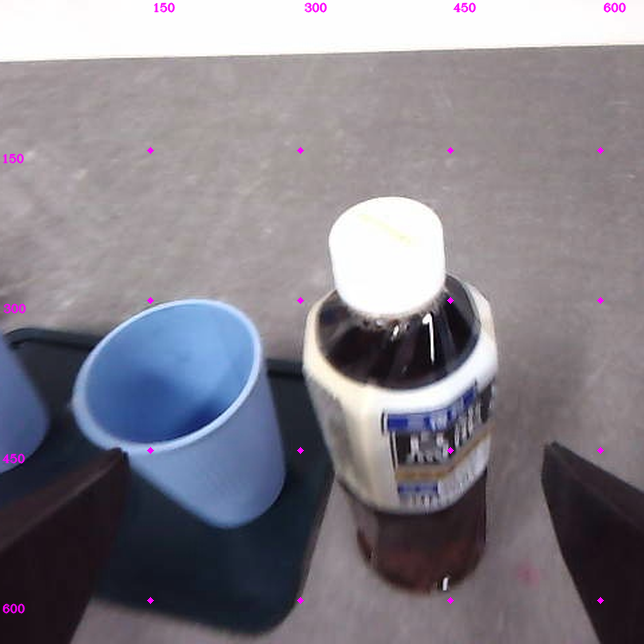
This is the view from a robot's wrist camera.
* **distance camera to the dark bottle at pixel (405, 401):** 0.171 meters
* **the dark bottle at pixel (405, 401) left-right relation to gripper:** Right
